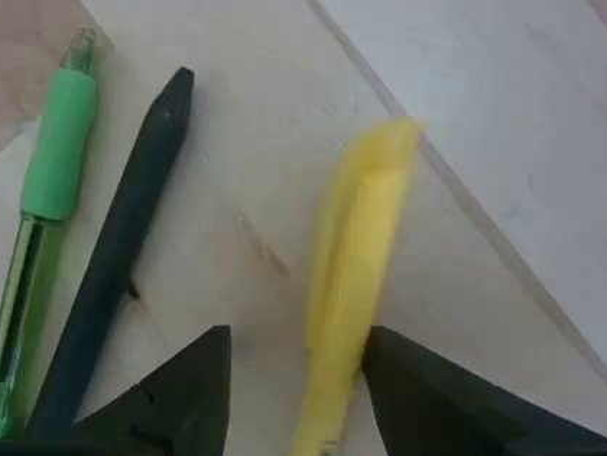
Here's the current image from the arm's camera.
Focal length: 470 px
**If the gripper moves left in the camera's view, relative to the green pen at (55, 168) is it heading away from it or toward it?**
toward it

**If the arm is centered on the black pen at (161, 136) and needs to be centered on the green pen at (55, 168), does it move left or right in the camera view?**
left

